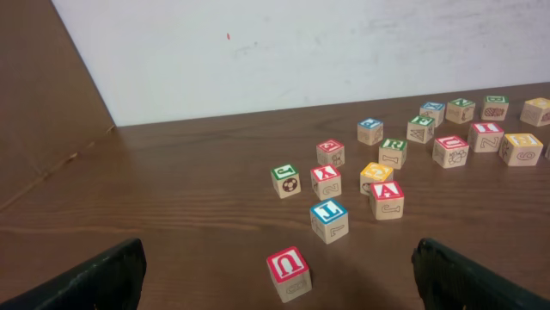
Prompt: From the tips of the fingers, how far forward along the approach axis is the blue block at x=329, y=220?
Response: The blue block at x=329, y=220: 15.6 centimetres.

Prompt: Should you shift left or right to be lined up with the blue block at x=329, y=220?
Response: I'm going with right.

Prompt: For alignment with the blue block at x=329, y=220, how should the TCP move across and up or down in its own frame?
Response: Go 5.4 centimetres right and 11.2 centimetres down.

